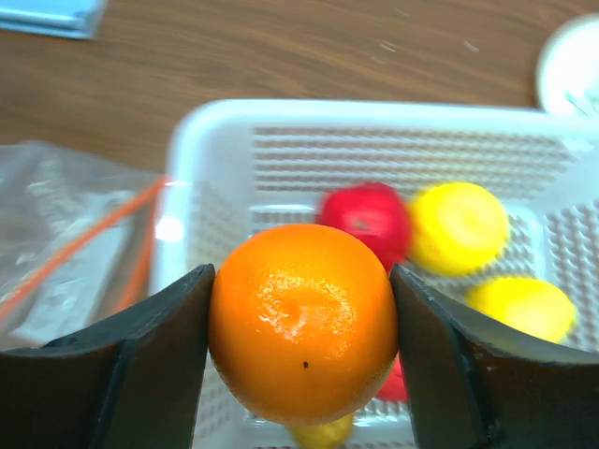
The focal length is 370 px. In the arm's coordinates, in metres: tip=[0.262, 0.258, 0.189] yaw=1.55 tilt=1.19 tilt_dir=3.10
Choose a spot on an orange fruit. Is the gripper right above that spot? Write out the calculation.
Orange fruit: at (302, 332)
Spot straight below the gripper: (303, 274)
Offset right in the image ≈ -0.003 m
Offset up in the image ≈ -0.024 m
Image right, in the arm's axes = (cos(yaw), sin(yaw)) = (cos(1.55), sin(1.55)) = (0.021, 1.000)
Image up, in the arm's axes = (-sin(yaw), cos(yaw)) = (-1.000, 0.021)
Move = offset right × image right + offset up × image up = -0.003 × (0.021, 1.000) + (-0.024) × (-1.000, 0.021) = (0.024, -0.004) m
Target = tip + move = (0.262, 0.258) + (0.024, -0.004) = (0.286, 0.254) m
Length of the move = √(0.024² + (-0.004)²) = 0.024 m
Lined up (within 0.02 m)? 0.024 ≥ 0.02, so no
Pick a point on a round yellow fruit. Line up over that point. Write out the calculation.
Round yellow fruit: at (460, 224)
Spot straight below the gripper: (303, 274)
Offset right in the image ≈ 0.119 m
Offset up in the image ≈ 0.058 m
Image right, in the arm's axes = (cos(yaw), sin(yaw)) = (cos(1.55), sin(1.55)) = (0.021, 1.000)
Image up, in the arm's axes = (-sin(yaw), cos(yaw)) = (-1.000, 0.021)
Move = offset right × image right + offset up × image up = 0.119 × (0.021, 1.000) + 0.058 × (-1.000, 0.021) = (-0.056, 0.120) m
Target = tip + move = (0.262, 0.258) + (-0.056, 0.120) = (0.206, 0.378) m
Length of the move = √((-0.056)² + 0.120²) = 0.132 m
Lined up already (within 0.02 m)? 0.132 ≥ 0.02, so no
